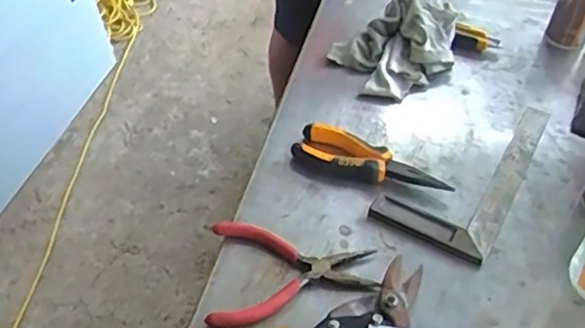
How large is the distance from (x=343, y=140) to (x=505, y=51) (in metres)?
0.30

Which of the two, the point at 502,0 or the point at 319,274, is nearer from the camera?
the point at 319,274

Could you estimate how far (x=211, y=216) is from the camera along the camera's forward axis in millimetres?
1578

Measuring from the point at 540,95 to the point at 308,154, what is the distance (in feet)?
1.01

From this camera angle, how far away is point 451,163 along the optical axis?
26.18 inches

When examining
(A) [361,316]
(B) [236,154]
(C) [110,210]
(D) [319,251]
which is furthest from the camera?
(B) [236,154]

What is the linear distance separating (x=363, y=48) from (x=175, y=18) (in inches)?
57.23

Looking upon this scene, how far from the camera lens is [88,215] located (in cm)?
154.5

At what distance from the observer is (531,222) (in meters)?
0.61

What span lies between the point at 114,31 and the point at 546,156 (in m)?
1.70

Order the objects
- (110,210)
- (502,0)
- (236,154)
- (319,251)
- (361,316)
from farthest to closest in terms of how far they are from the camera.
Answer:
(236,154) > (110,210) > (502,0) > (319,251) > (361,316)

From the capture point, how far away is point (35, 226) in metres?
1.53

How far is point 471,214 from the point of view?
1.986 feet

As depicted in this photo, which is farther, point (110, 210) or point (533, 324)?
point (110, 210)

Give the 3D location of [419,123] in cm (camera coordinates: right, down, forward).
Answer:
(14.0, -4.5, 70.2)

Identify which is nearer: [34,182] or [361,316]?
[361,316]

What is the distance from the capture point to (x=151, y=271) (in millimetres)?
1440

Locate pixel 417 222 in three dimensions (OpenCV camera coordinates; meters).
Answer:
(0.116, 0.054, 0.592)

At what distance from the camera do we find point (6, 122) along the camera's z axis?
1.91m

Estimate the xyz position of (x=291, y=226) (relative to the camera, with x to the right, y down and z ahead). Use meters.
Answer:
(-0.001, 0.057, 0.586)

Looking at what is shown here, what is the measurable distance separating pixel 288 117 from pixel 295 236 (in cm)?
17.4

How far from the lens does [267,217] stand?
0.59 m

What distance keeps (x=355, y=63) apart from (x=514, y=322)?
1.182 ft
